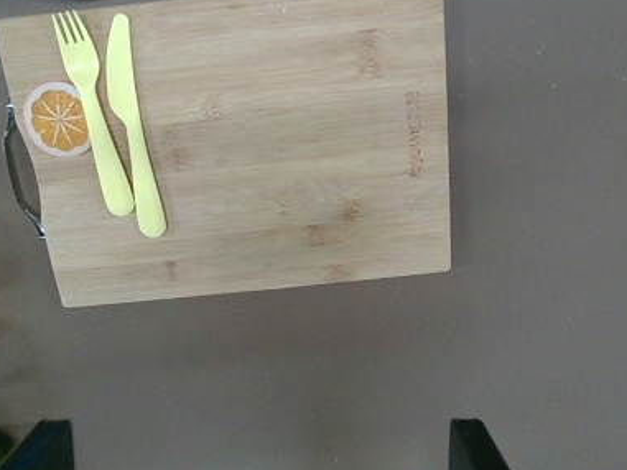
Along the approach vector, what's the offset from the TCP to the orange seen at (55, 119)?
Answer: around 12.7in
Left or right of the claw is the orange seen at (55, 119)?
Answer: left
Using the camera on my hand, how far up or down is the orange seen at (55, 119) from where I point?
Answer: 3.5in up
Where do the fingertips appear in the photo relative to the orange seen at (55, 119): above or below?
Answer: below
